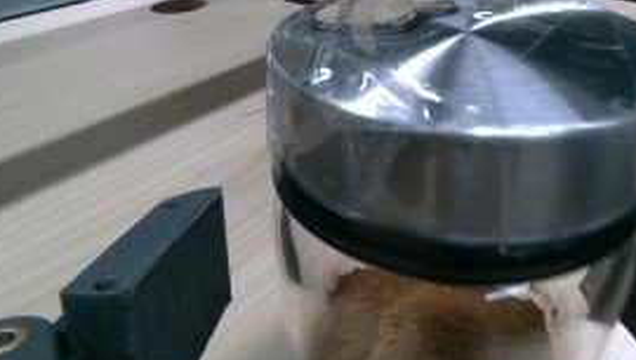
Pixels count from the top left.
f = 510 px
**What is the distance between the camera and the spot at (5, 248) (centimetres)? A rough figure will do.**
21 centimetres

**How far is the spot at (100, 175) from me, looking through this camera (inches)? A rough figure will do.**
10 inches

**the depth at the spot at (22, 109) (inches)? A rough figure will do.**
12 inches

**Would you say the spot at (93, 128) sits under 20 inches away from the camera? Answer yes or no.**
yes

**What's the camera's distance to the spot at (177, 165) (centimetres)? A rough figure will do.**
24 centimetres

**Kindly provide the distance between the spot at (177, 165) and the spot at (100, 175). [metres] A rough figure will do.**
0.03 metres

